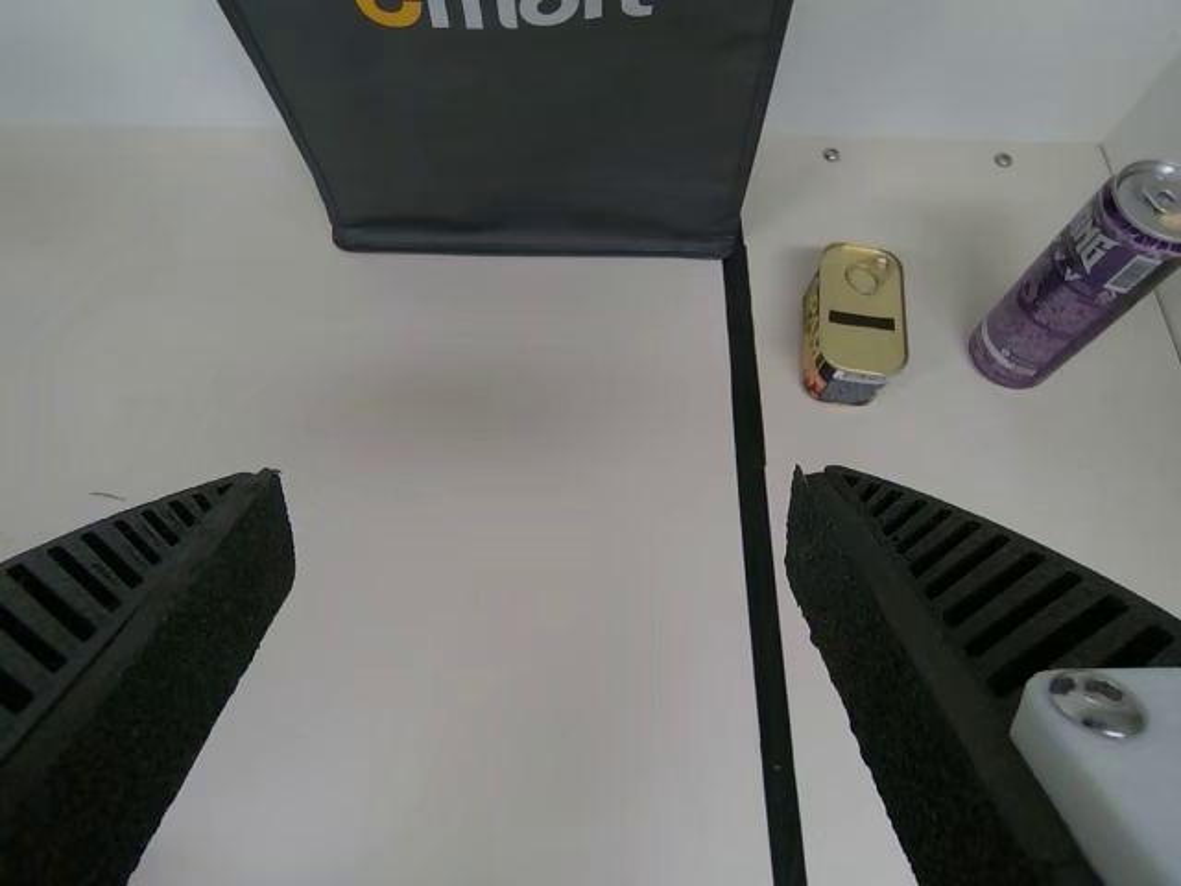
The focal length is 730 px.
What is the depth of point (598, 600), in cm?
43.1
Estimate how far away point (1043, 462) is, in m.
0.475
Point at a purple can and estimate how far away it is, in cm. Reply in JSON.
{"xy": [1073, 292], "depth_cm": 40.9}
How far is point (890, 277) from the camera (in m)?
0.476
